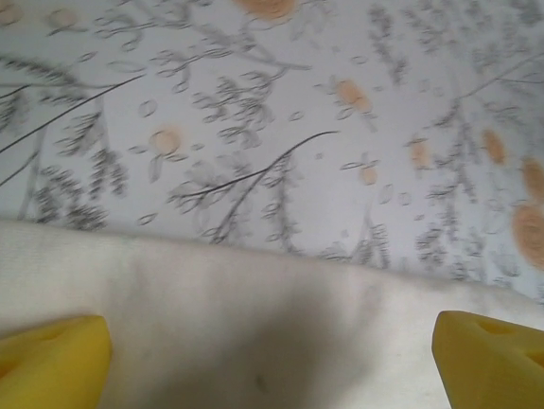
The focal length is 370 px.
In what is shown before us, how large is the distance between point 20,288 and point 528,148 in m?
0.28

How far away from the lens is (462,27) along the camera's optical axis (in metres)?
0.24

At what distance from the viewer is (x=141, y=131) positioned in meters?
0.12

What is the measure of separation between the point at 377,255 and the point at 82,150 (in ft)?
0.39

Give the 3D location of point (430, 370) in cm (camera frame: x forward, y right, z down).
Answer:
(14.2, 6.0, 6.3)

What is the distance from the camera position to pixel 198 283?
0.11m

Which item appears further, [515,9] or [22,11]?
[515,9]

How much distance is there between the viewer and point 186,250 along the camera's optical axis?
11.4 cm

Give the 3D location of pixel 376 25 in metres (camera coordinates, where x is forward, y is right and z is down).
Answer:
(0.201, 0.057, -0.099)

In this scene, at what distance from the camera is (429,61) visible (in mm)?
215

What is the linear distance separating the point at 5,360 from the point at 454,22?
11.28 inches

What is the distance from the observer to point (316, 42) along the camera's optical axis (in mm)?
176

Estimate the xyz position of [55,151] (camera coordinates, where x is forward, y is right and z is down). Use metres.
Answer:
(0.110, -0.066, -0.016)

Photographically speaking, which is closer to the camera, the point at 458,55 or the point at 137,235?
the point at 137,235

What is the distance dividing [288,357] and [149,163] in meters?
0.08

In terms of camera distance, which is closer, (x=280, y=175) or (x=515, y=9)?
(x=280, y=175)

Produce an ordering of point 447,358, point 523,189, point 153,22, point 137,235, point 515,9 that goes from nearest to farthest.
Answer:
point 447,358, point 137,235, point 153,22, point 523,189, point 515,9

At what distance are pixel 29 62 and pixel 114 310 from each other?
8.2 centimetres

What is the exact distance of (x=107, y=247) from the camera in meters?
0.10

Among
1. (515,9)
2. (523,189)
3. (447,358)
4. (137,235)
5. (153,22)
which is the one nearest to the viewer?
(447,358)

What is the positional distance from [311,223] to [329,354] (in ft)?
0.15

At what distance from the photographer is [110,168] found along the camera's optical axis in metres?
0.12

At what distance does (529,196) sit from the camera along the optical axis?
0.22 m
